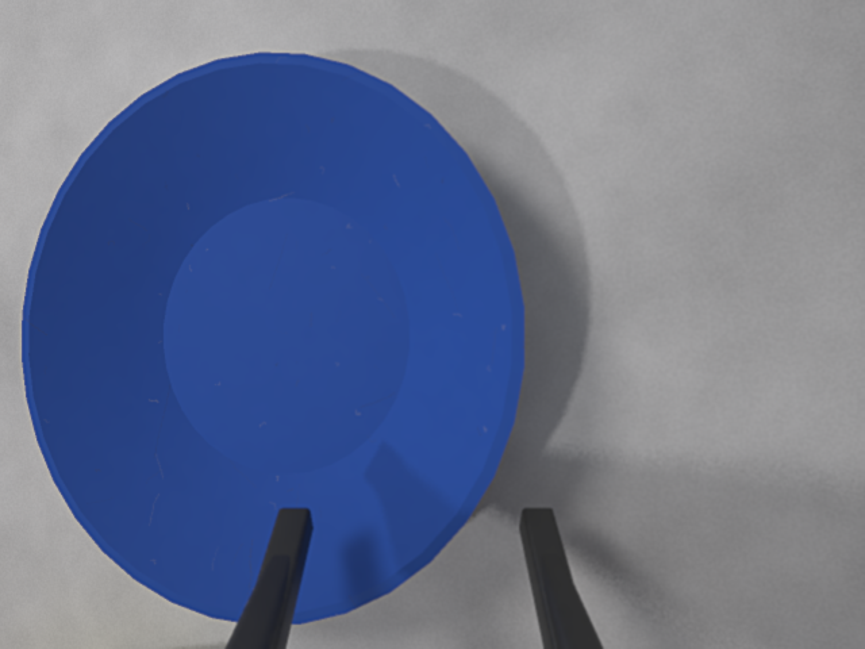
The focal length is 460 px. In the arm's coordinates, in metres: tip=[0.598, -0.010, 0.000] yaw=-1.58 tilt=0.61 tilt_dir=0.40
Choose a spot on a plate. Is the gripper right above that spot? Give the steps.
Plate: at (272, 333)
Where the gripper would land if lowered vertically: (418, 515)
Error right in the picture: about -0.052 m
Error up in the picture: about 0.046 m
Picture right, in the arm's axes = (cos(yaw), sin(yaw)) = (cos(-1.58), sin(-1.58)) = (-0.009, -1.000)
Picture up, in the arm's axes = (-sin(yaw), cos(yaw)) = (1.000, -0.009)
Move = error right * picture right + error up * picture up = -0.052 * (-0.009, -1.000) + 0.046 * (1.000, -0.009) = (0.046, 0.052) m
Target = tip + move = (0.598, -0.010) + (0.046, 0.052) = (0.644, 0.042) m
Distance to move = sqrt(0.046^2 + 0.052^2) = 0.069 m
Lined up (within 0.02 m)? 0.069 >= 0.02, so no
